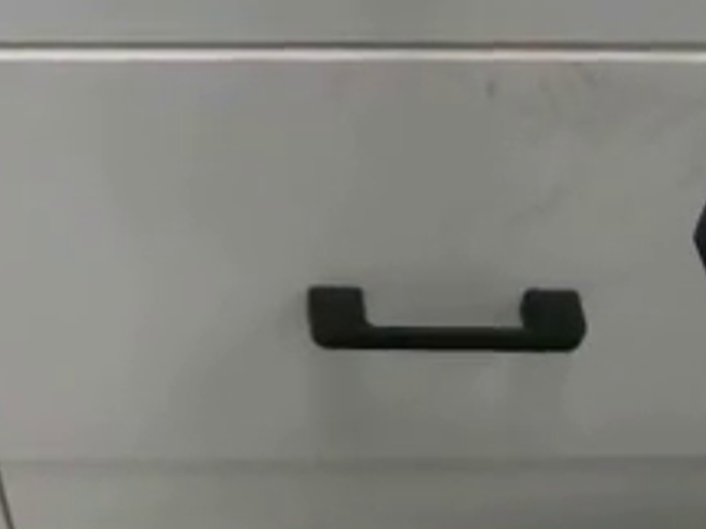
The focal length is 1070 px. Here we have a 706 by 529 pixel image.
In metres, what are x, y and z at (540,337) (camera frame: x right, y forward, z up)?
(0.070, 0.423, -0.028)

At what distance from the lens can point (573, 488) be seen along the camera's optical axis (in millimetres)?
530

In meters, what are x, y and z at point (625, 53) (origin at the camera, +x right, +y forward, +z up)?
(0.086, 0.359, 0.068)

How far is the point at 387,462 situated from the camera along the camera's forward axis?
1.653ft

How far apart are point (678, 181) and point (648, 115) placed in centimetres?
3.4

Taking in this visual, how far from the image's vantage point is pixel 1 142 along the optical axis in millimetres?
355

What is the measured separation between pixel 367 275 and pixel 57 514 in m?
0.216

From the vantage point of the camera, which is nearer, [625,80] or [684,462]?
[625,80]

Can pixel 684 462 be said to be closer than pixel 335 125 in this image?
No

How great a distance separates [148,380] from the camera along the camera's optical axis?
17.68 inches

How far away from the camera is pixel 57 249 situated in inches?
15.41

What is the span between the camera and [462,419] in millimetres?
485

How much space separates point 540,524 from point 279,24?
320 mm

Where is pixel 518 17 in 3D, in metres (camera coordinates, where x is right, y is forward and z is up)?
(0.050, 0.344, 0.077)

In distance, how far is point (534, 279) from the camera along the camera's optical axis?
42.5 centimetres

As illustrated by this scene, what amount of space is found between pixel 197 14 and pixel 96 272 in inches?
4.62

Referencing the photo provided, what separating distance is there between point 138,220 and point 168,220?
0.011 m

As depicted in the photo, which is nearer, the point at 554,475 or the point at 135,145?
the point at 135,145

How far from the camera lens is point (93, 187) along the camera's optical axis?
37.3 cm

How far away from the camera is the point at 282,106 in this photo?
0.357 m

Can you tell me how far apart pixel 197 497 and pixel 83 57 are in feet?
0.831
